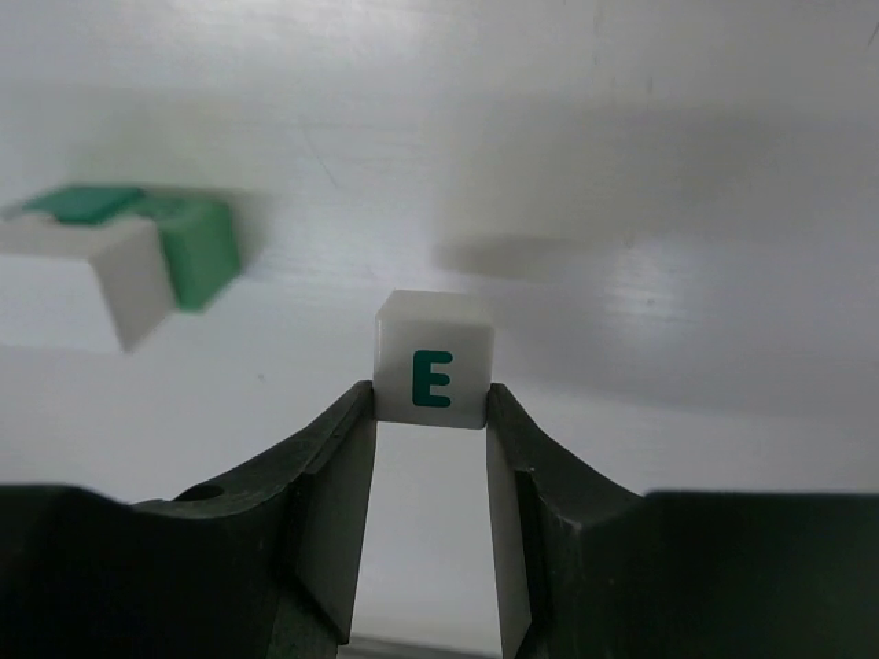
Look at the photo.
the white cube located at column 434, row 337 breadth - 3 centimeters
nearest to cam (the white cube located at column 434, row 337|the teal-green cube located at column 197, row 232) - the white cube
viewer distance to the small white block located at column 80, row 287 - 14 centimeters
